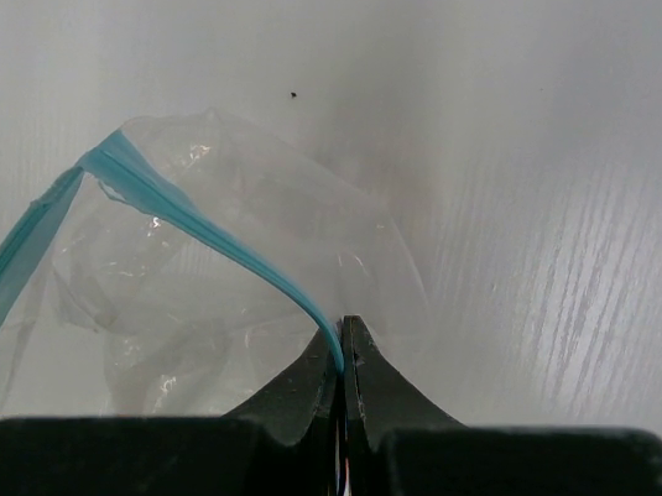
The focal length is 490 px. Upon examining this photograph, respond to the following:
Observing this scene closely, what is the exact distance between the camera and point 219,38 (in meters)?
0.211

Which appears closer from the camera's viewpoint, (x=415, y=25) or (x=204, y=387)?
(x=415, y=25)

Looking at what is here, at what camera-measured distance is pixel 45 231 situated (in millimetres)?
247

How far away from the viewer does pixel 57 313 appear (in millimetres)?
250

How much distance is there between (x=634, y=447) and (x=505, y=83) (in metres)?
0.173

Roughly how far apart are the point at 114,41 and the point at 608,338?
9.68 inches

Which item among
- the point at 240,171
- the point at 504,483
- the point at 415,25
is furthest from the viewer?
the point at 240,171

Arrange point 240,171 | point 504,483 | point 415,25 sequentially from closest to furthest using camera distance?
point 504,483 → point 415,25 → point 240,171

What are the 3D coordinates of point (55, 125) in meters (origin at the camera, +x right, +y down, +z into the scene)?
(-0.132, -0.059, 0.239)

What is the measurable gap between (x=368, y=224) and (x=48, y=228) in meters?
0.162

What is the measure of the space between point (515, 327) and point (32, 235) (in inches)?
9.25

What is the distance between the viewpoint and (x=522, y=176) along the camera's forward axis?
0.183m

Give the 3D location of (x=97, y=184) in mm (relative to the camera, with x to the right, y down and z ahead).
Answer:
(-111, -30, 236)

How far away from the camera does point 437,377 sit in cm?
20.1

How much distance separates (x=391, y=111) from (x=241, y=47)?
0.231 feet

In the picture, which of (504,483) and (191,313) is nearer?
(504,483)

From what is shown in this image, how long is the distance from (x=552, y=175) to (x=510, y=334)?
0.065 metres

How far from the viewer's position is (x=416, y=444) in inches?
1.29

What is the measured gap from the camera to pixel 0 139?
0.815 feet

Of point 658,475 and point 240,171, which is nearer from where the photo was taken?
point 658,475

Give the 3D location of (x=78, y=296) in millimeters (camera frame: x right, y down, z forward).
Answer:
(-124, 24, 243)

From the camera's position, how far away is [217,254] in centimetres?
22.2

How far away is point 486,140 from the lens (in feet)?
0.607
